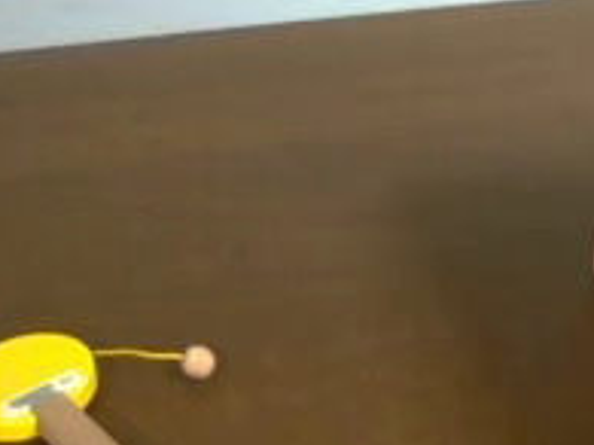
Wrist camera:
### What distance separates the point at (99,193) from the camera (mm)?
467 mm

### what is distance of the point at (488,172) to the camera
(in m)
0.462 m

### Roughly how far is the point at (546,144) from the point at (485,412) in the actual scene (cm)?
19.0 cm

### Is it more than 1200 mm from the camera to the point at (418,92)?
No

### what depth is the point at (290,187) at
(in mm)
462 mm

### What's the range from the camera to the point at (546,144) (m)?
0.481 m

